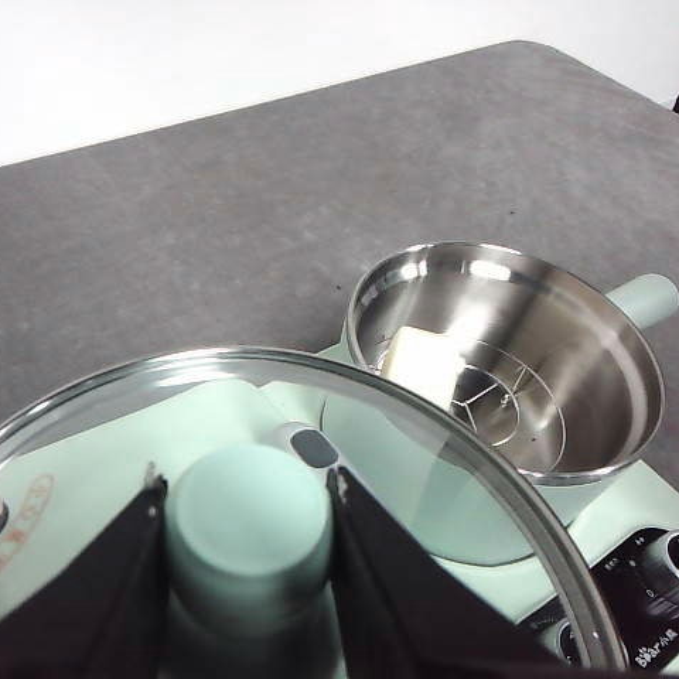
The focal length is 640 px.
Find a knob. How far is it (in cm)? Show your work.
Position in the image: (668, 555)
Opposite edges: (666, 534), (666, 607)
Apparent span = 607 − 534 = 73 px
True span ≈ 3.6 cm
Depth = focal length × true span / apparent span = 640 × 3.6 / 73 = 31.6 cm
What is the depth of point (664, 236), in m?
0.64
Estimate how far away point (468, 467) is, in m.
0.17
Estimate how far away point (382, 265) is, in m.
0.36
